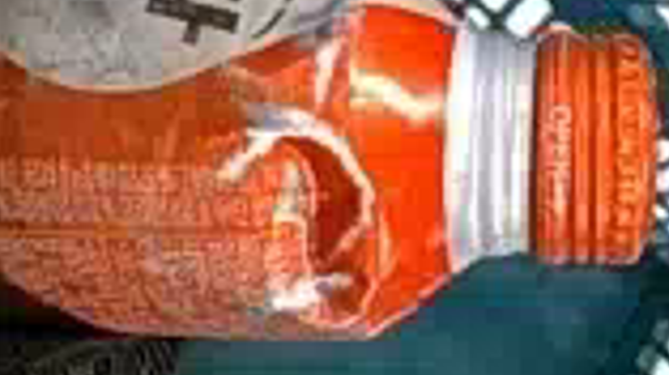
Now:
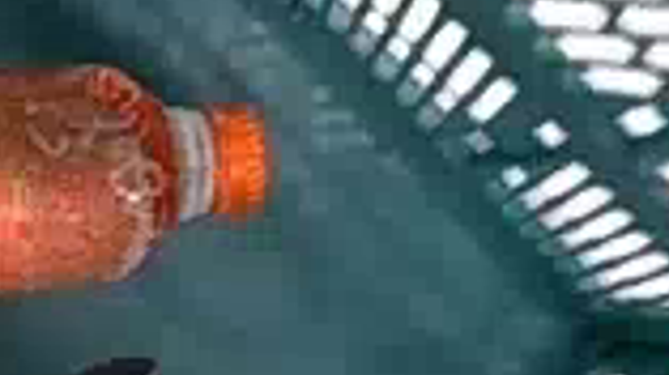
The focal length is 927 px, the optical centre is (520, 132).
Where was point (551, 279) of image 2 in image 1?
hidden
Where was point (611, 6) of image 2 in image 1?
out of view
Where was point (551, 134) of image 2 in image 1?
hidden
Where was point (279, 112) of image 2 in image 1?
hidden
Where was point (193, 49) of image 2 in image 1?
out of view
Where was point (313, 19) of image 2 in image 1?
out of view
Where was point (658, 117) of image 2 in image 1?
out of view
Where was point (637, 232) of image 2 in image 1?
out of view
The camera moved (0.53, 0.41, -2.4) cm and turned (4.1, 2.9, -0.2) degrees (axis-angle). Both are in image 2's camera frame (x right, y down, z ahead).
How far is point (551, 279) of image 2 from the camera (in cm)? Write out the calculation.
Same point in image 1: hidden, so can't triangulate
Estimated depth ≈ 42.3 cm
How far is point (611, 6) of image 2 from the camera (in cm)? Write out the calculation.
Same point in image 1: out of view, so can't triangulate
Estimated depth ≈ 25.4 cm
